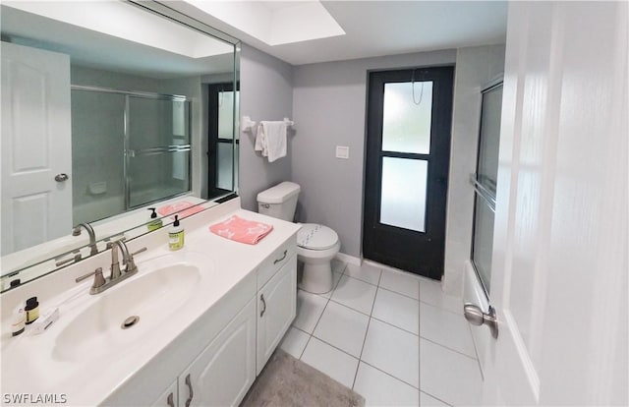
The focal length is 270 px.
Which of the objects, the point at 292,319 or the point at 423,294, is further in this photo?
the point at 423,294

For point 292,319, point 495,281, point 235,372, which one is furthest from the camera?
point 292,319

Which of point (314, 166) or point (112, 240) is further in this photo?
point (314, 166)

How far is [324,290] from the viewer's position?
2.32m

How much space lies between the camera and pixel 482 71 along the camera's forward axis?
2.02 m

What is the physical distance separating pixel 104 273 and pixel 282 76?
210cm

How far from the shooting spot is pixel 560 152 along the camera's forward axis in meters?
0.39

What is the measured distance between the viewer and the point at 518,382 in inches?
20.8

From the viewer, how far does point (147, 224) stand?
4.55 feet

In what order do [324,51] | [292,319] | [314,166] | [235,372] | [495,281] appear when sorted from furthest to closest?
1. [314,166]
2. [324,51]
3. [292,319]
4. [235,372]
5. [495,281]

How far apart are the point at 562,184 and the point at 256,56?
7.36 feet

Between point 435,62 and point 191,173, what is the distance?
6.61ft

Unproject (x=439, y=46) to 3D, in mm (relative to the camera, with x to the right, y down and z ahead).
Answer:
(937, -1173, 2029)

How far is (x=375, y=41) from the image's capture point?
1.95 metres

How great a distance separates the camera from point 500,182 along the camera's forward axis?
71cm

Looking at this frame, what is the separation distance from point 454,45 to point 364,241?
1.82 m

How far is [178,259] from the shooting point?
4.30 feet

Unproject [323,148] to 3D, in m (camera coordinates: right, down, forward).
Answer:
(0.09, -0.54, 2.70)

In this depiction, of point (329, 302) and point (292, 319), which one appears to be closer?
point (292, 319)

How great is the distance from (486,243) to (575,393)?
174 centimetres

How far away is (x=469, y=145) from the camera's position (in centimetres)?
213

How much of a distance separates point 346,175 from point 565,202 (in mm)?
2296

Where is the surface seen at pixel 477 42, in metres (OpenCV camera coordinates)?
(1.15, -1.14, 1.92)
